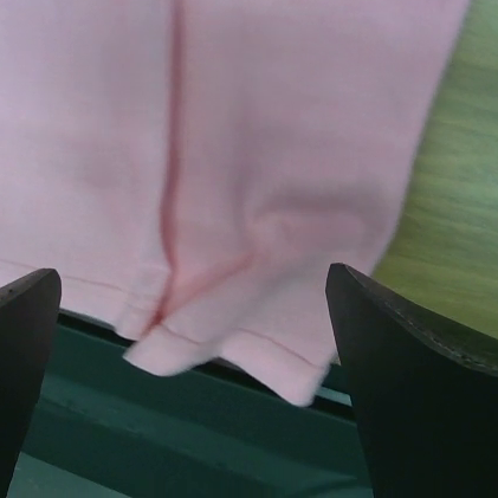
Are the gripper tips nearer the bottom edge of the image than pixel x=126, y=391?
No.
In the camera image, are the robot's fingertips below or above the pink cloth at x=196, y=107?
In the camera image, the robot's fingertips are below the pink cloth at x=196, y=107.
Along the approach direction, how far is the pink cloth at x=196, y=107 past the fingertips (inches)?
Close to 3.3 inches.
